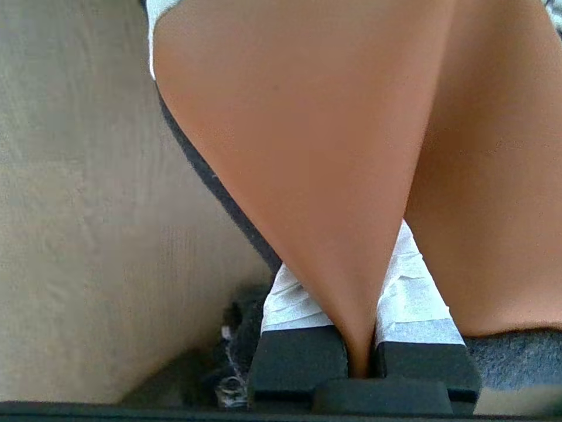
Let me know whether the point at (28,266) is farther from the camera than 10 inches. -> Yep.
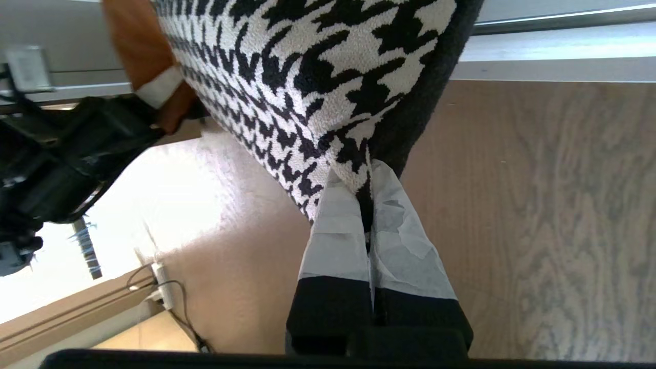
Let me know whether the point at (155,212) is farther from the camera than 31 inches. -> Yep.
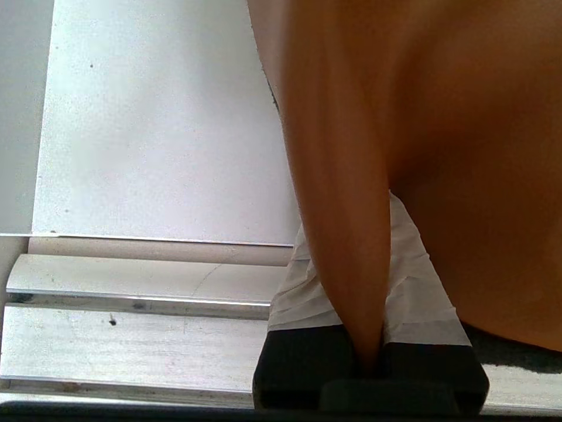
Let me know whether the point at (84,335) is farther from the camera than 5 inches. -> Yep.
